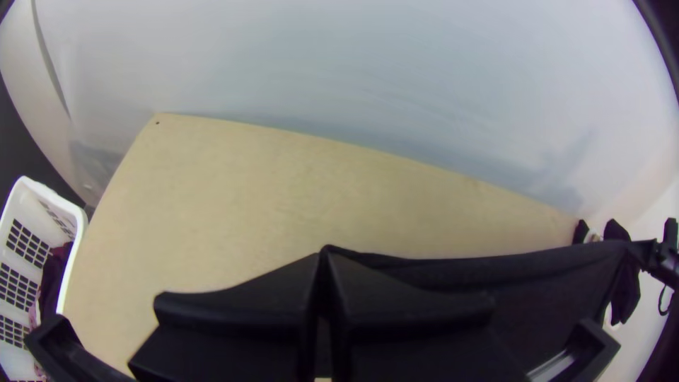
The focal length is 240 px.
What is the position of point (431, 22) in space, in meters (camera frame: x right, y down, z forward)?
(0.130, -0.207, 0.215)

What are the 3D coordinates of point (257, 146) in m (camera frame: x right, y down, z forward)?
(-0.094, -0.071, 0.344)

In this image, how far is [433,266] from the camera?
282 mm

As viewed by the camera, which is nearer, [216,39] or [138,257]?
[138,257]

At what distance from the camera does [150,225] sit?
25.3 centimetres

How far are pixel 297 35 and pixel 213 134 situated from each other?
0.639 feet

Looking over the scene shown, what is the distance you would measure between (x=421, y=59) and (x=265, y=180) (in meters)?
0.261

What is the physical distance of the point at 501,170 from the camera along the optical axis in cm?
39.7

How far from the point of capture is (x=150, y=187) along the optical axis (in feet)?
0.922

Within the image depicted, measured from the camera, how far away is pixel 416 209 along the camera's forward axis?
0.330 metres

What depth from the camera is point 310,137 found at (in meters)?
0.369

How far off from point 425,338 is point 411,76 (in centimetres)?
32.6

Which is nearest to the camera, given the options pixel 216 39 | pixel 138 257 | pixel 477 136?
pixel 138 257

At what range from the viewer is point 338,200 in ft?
1.040

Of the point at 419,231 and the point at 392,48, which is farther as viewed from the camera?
the point at 419,231

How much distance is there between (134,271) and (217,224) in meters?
0.127

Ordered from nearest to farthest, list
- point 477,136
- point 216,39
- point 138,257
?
point 138,257, point 216,39, point 477,136

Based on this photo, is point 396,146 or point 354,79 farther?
point 396,146

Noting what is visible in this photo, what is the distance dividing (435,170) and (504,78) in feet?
0.641

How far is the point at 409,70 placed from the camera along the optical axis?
278mm

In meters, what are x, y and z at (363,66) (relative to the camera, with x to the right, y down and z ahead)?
(0.054, -0.168, 0.285)

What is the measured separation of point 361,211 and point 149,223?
0.915 ft

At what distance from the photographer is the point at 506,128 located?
1.046 feet
